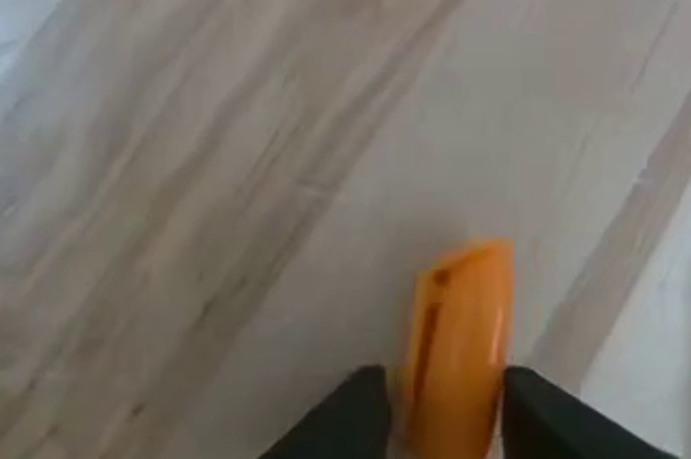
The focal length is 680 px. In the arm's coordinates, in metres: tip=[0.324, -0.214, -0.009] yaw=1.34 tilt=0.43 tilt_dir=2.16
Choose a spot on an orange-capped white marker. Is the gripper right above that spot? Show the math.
Orange-capped white marker: at (451, 372)
Where the gripper would land: (446, 402)
Error right in the image ≈ -0.005 m
Error up in the image ≈ 0.007 m
Image right, in the arm's axes = (cos(yaw), sin(yaw)) = (cos(1.34), sin(1.34)) = (0.229, 0.973)
Image up, in the arm's axes = (-sin(yaw), cos(yaw)) = (-0.973, 0.229)
Move = error right * image right + error up * image up = -0.005 * (0.229, 0.973) + 0.007 * (-0.973, 0.229) = (-0.008, -0.003) m
New position = tip + move = (0.324, -0.214) + (-0.008, -0.003) = (0.316, -0.217) m
Length of the move = sqrt((-0.008)^2 + (-0.003)^2) = 0.009 m
Lined up (within 0.02 m)? 0.009 < 0.02, so yes
